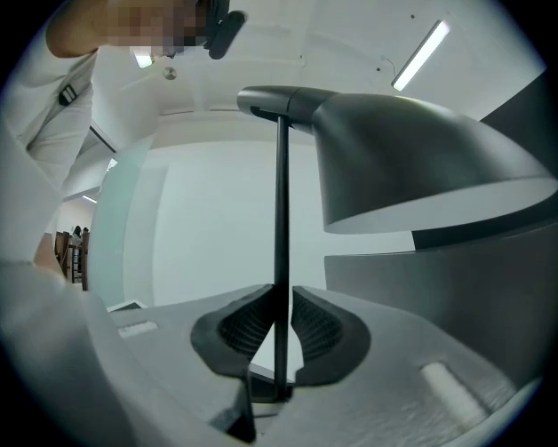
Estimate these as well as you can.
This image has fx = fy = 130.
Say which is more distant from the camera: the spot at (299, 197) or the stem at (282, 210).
spot at (299, 197)
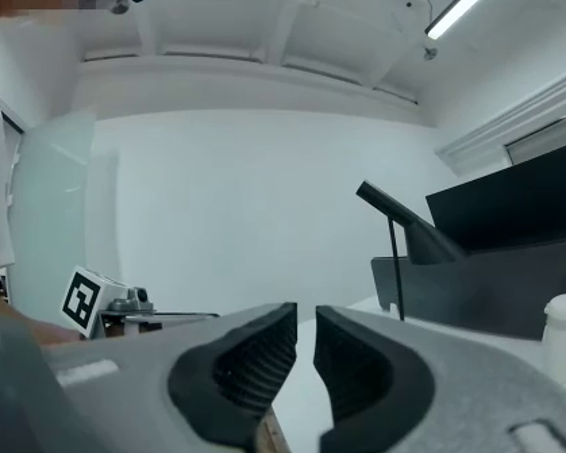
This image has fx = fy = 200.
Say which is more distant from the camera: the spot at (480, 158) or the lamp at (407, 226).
spot at (480, 158)
